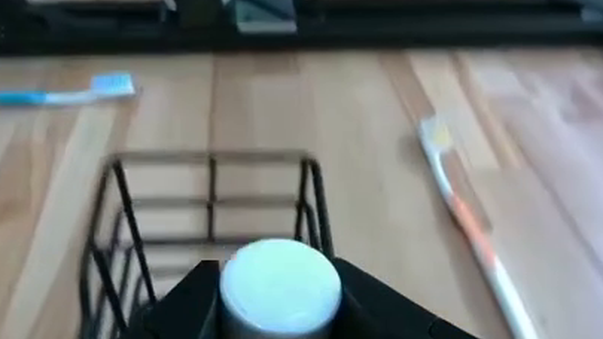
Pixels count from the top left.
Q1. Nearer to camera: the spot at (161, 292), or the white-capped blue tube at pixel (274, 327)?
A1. white-capped blue tube at pixel (274, 327)

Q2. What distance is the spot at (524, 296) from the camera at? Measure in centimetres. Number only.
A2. 25.8

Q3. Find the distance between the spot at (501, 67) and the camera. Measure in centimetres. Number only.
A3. 42.7

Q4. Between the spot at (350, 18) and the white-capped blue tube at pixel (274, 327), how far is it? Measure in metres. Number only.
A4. 0.384

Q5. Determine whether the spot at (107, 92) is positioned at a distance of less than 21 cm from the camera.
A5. no

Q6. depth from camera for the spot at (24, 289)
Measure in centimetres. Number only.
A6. 23.1

